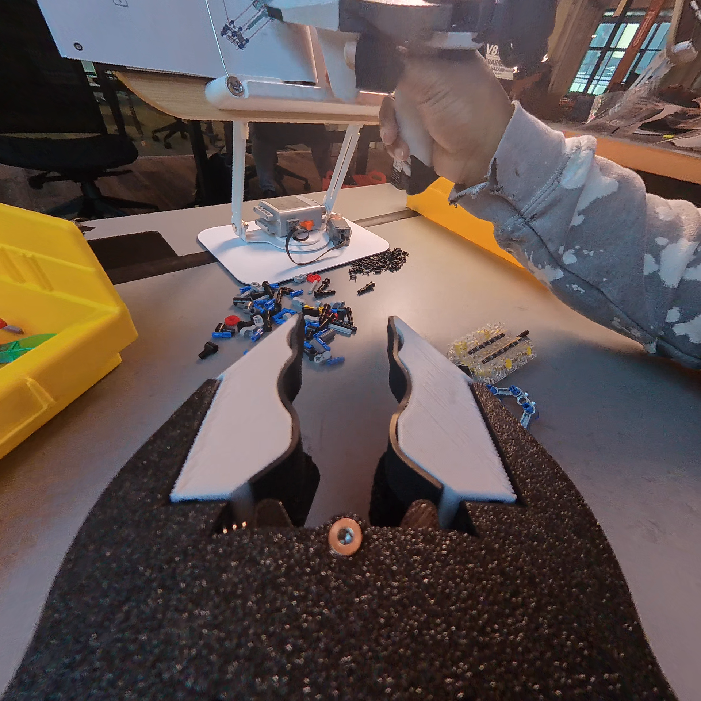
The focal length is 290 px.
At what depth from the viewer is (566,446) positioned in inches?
8.47

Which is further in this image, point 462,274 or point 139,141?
point 139,141

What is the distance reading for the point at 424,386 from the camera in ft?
0.303

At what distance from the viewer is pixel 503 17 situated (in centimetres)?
18.3

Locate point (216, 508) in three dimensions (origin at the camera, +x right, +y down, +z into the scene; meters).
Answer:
(-0.027, 0.032, 0.060)

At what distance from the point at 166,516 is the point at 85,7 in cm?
29.2

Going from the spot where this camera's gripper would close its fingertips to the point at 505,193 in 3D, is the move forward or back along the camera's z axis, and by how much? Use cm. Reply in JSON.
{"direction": "forward", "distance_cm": 8.4}

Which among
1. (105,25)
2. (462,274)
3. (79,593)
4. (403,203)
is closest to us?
(79,593)

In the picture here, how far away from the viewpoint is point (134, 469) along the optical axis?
67 mm

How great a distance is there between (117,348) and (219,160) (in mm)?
1781

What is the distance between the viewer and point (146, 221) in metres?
0.410

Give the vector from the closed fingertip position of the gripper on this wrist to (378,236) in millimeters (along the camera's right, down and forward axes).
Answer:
(44, -164, 307)

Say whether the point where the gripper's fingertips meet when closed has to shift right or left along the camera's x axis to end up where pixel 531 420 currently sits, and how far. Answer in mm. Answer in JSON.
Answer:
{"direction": "right", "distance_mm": 141}

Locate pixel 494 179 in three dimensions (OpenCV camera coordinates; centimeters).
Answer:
(11.5, -13.8, 23.6)

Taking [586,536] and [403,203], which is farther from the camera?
[403,203]

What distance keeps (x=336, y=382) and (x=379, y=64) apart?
0.229 metres

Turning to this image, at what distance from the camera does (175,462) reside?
69mm

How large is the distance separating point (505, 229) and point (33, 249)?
342mm

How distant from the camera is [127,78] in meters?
0.199

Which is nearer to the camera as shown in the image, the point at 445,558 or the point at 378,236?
the point at 445,558

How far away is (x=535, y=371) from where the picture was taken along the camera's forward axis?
0.271 m

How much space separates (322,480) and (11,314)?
0.269 m

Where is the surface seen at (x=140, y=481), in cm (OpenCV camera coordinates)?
(-4.6, 2.9, 6.5)

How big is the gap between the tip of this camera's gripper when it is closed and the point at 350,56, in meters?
0.199

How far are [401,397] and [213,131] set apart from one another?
299.4 cm

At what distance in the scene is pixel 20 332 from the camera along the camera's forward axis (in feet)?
0.759

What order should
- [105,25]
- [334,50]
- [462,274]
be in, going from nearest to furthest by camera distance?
[105,25] < [334,50] < [462,274]
